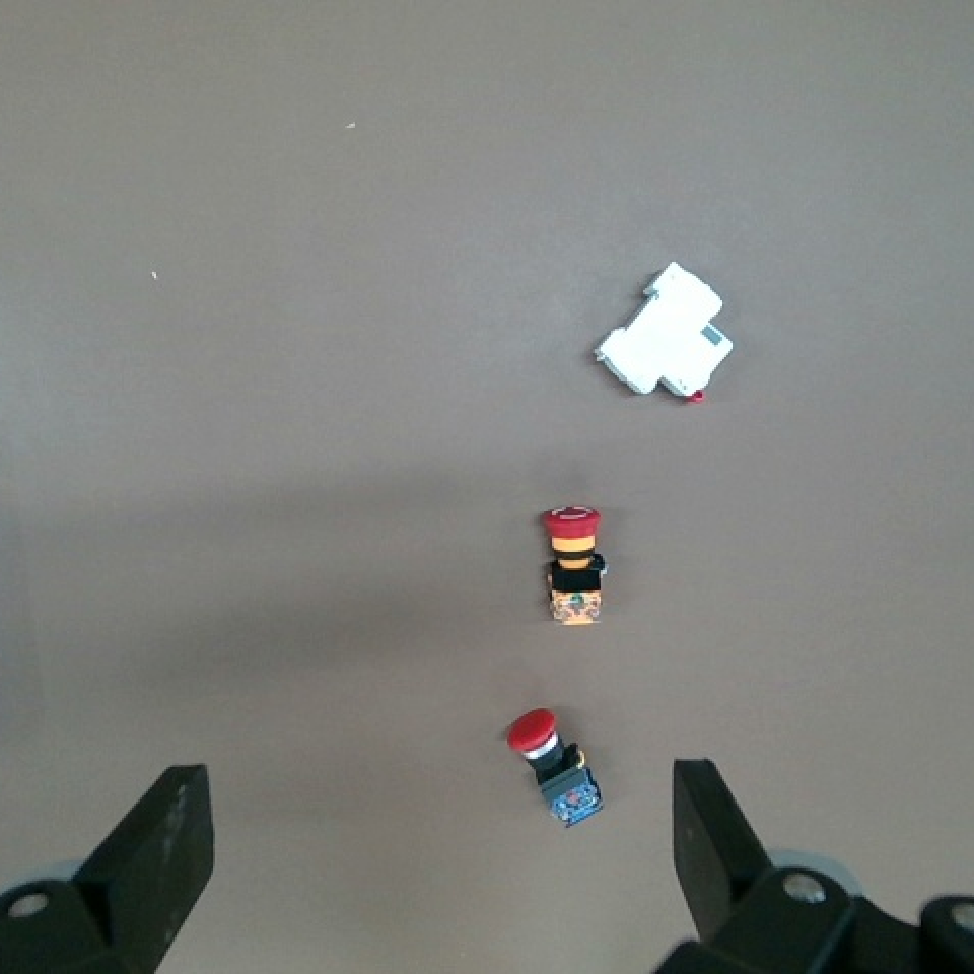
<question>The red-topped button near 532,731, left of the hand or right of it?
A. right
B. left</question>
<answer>A</answer>
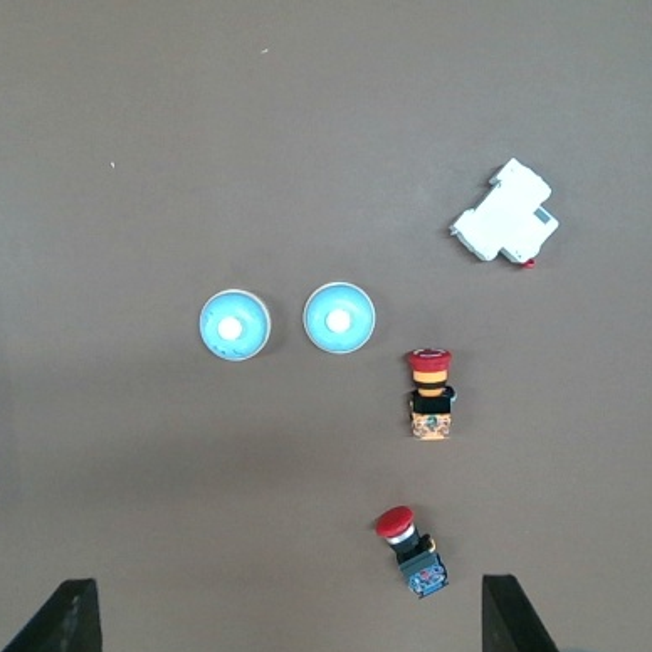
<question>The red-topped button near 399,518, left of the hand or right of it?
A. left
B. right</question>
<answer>B</answer>
